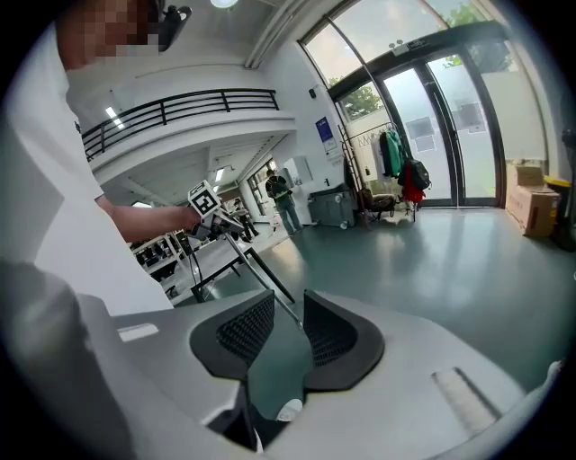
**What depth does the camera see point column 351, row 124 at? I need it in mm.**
2120 mm.

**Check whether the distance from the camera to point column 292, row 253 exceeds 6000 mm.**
No.

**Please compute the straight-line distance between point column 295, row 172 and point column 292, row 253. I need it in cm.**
197 cm.

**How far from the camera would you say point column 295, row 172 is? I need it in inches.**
124 in.

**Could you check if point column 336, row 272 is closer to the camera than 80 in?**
Yes.

